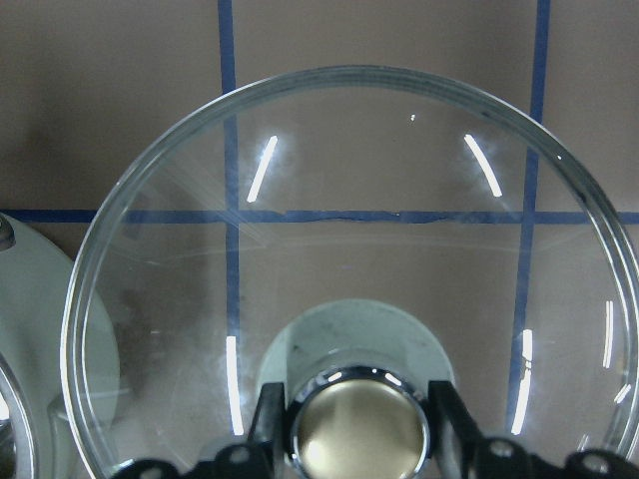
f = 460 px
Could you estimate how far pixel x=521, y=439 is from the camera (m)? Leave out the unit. 0.368
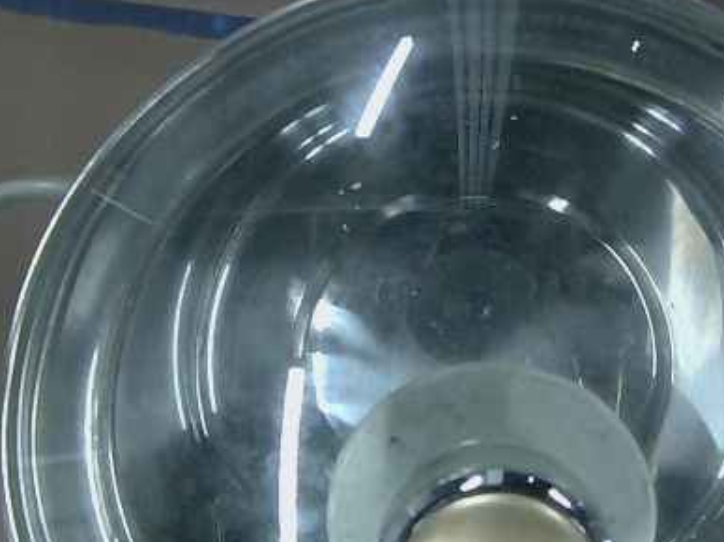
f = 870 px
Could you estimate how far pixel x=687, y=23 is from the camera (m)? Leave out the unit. 0.184
